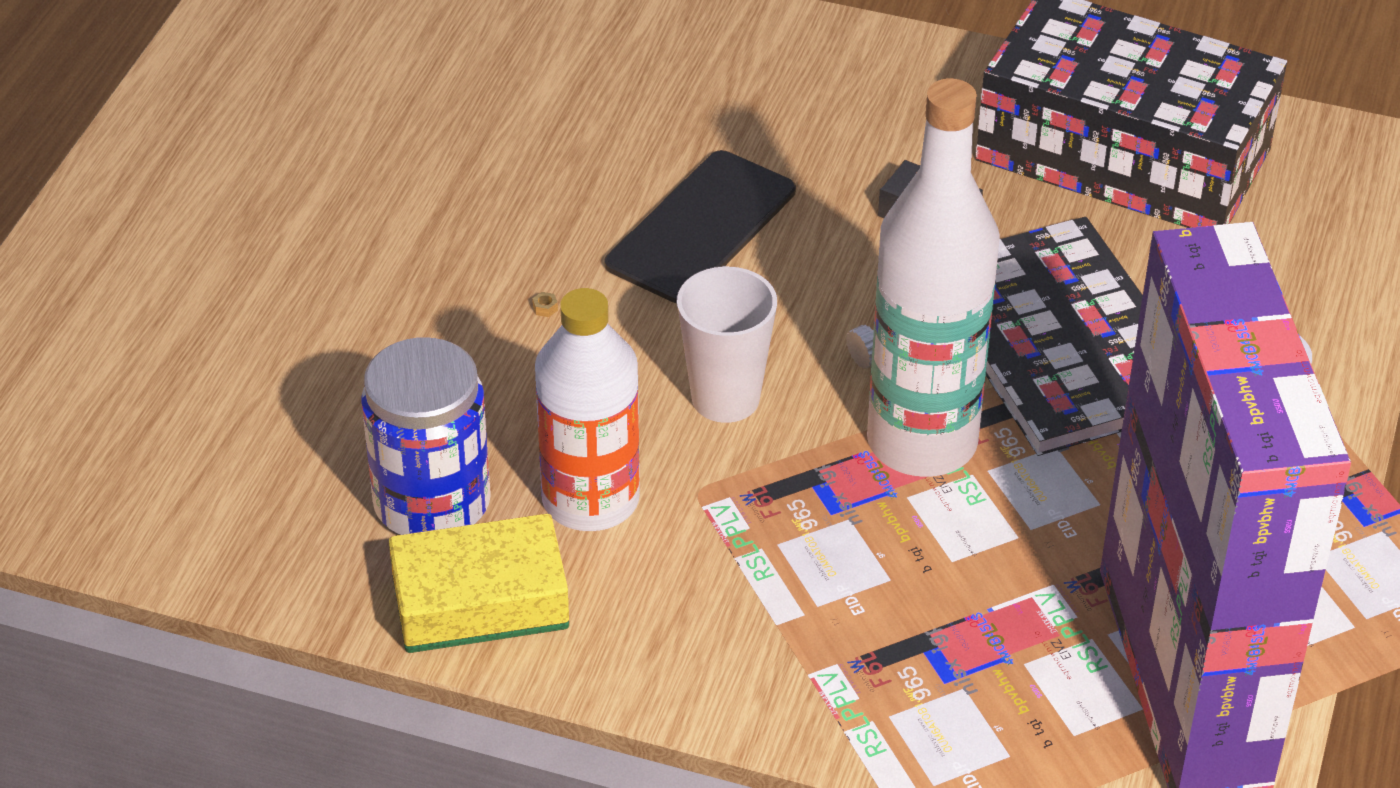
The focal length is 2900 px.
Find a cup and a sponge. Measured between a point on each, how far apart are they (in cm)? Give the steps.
Cup: pixel (726, 339), depth: about 192.1 cm
Sponge: pixel (479, 583), depth: about 183.7 cm
Difference in the image plane: about 22.1 cm
Depth difference = 192.1 - 183.7 = 8.4 cm
Total distance = sqrt(difference in the image plane^2 + depth difference^2) = sqrt(22.1^2 + 8.4^2) = 23.6 cm
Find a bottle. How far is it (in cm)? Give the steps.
Location: (934, 301)
Opposite edges: (877, 273), (994, 281)
Apparent span = sqrt((994 - 877)^2 + (281 - 273)^2) = 117 px
Real span: about 7.4 cm
Distance = focal length * real span / apparent span = 2900 * 7.4 / 117 = 183.4 cm
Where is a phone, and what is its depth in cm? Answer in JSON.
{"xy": [700, 224], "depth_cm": 212.1}
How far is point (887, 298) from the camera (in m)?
1.863
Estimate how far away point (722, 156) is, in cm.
217.4
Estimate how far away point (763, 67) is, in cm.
226.1
